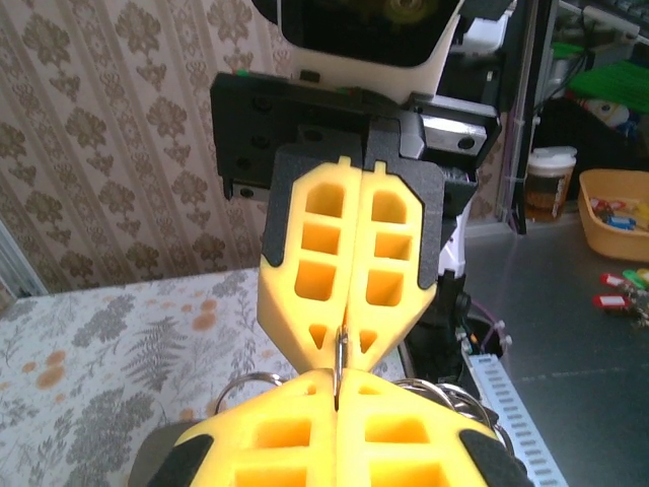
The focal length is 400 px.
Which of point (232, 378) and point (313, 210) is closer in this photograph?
point (313, 210)

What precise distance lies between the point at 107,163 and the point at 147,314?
28.1 cm

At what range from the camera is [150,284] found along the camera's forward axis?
0.774m

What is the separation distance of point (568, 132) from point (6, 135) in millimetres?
1260

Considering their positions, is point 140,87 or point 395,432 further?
point 140,87

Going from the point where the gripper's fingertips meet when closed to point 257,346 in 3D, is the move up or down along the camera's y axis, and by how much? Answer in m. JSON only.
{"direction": "down", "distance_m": 0.124}

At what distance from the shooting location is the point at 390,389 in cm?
7.9

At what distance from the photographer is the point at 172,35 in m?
0.606

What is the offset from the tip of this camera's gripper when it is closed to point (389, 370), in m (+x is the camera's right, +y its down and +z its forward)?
(0.085, 0.142, 0.456)

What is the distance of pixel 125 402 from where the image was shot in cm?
55.2

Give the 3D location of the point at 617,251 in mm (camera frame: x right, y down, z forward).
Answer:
(493, 12, 666)

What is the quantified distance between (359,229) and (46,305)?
0.855 meters

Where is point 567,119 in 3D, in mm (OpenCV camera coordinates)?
(681, -355, 1112)

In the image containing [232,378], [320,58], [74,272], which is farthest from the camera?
[74,272]

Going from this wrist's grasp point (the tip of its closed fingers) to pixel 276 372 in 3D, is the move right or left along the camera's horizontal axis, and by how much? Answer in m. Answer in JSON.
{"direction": "left", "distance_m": 0.076}

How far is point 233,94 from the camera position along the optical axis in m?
0.124

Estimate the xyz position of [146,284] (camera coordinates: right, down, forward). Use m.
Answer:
(-0.358, 0.080, 0.776)

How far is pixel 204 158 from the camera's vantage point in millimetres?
718

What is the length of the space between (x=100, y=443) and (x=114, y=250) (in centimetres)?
42.4

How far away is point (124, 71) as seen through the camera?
62.9 cm

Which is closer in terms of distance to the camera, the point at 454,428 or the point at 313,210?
the point at 454,428

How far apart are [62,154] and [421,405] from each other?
81.5 centimetres

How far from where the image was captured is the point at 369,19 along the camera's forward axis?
0.107 m

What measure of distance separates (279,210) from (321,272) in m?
0.021

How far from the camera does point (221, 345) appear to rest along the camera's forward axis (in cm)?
62.3

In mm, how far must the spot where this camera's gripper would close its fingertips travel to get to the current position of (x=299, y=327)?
18

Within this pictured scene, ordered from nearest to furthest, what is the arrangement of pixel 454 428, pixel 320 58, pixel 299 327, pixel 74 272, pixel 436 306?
1. pixel 454 428
2. pixel 299 327
3. pixel 320 58
4. pixel 436 306
5. pixel 74 272
